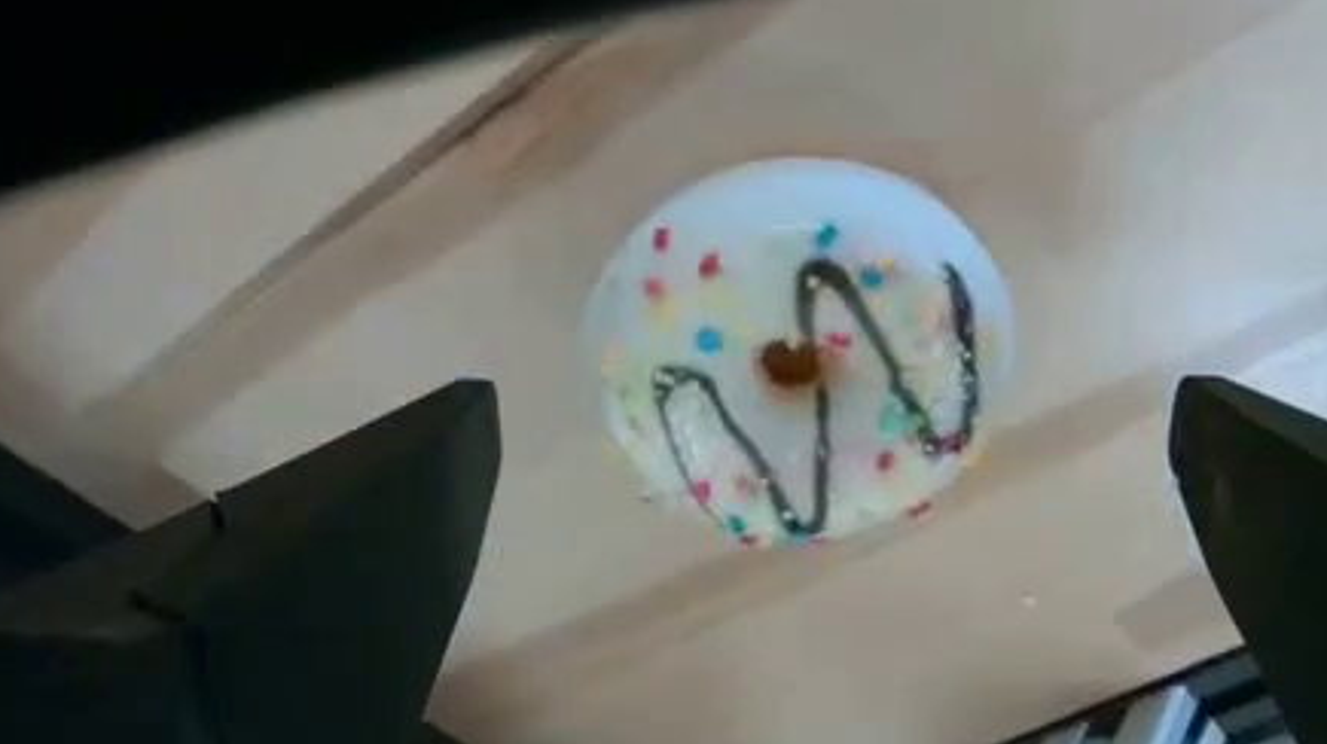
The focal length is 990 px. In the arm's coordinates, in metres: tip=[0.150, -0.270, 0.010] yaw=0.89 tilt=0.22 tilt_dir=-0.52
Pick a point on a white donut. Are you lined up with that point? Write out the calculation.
White donut: at (803, 257)
Where the gripper would land: (839, 381)
Gap right in the image ≈ -0.005 m
Gap up in the image ≈ 0.017 m
Image right, in the arm's axes = (cos(yaw), sin(yaw)) = (cos(0.89), sin(0.89)) = (0.629, 0.777)
Image up, in the arm's axes = (-sin(yaw), cos(yaw)) = (-0.777, 0.629)
Move = gap right × image right + gap up × image up = -0.005 × (0.629, 0.777) + 0.017 × (-0.777, 0.629) = (-0.016, 0.007) m
New position = tip + move = (0.150, -0.270) + (-0.016, 0.007) = (0.134, -0.263) m
Length of the move = √((-0.016)² + 0.007²) = 0.017 m
Lined up (within 0.02 m)? 0.017 < 0.02, so yes
